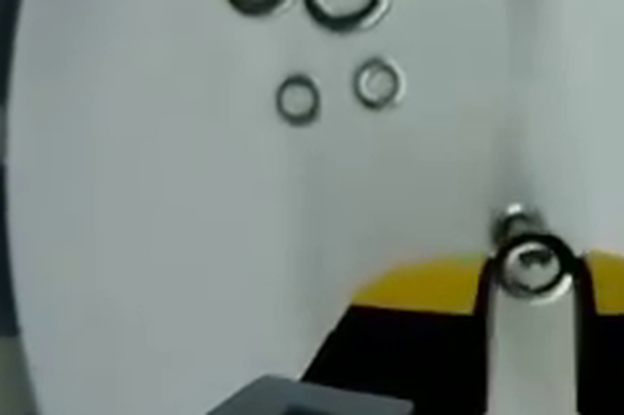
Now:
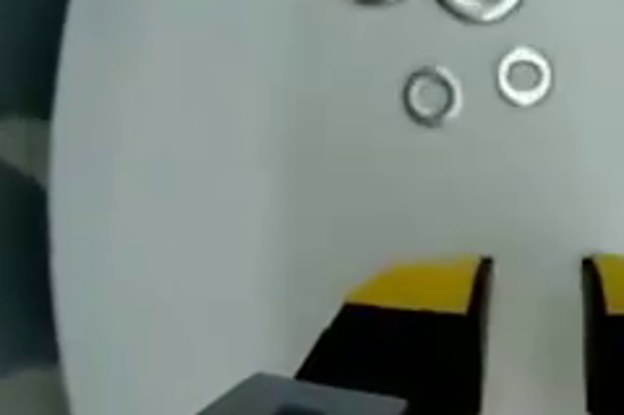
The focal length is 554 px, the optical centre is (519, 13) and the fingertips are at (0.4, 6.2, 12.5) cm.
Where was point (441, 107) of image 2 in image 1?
[308, 111]
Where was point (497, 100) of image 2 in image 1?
[356, 104]
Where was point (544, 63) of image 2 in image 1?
[399, 71]
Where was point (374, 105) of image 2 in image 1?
[254, 108]
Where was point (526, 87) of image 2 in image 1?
[382, 93]
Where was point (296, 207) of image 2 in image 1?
[194, 195]
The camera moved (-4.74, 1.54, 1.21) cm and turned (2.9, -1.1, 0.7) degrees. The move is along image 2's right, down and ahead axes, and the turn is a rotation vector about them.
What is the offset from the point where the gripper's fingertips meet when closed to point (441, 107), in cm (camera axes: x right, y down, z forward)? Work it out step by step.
Match in image 1: (308, 111)
Lens distortion: too large to triangulate
Estimated depth ~ 17.5 cm
Right of the camera = (x - centre x) * depth / focal length = (441 - 519) * 17.5 / 554 = -2.5 cm
Down from the camera = (y - centre y) * depth / focal length = (107 - 13) * 17.5 / 554 = 3.0 cm
Offset = (right, down, depth) - fingertips = (-2.5, 3.0, 17.5) - (0.4, 6.2, 12.5) = (-2.9, -3.2, 5.0) cm
Between the fingers? no
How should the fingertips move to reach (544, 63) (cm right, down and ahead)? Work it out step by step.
Match in image 1: (399, 71)
Lens distortion: small
Corrected for the turn = (399, 71) rotated by (-2.9, 1.1, -0.7) degrees = (410, 101)
Shift in x = 410 - 544 = -134 px
Pixels from centre = 410 - 519 = -109 px
Depth = (focal length * move right - pixels from centre * move ahead) / shift = (554 * (-4.74) - (-109) * 1.21) / (-134) = (-2625.96 - (-131.89)) / (-134) = -2494.07 / (-134) = 18.6 cm
Right of the camera = (x - centre x) * depth / focal length = (544 - 519) * 18.6 / 554 = 0.8 cm
Down from the camera = (y - centre y) * depth / focal length = (63 - 13) * 18.6 / 554 = 1.7 cm
Offset = (right, down, depth) - fingertips = (0.8, 1.7, 18.6) - (0.4, 6.2, 12.5) = (0.4, -4.5, 6.1) cm
Between the fingers? no
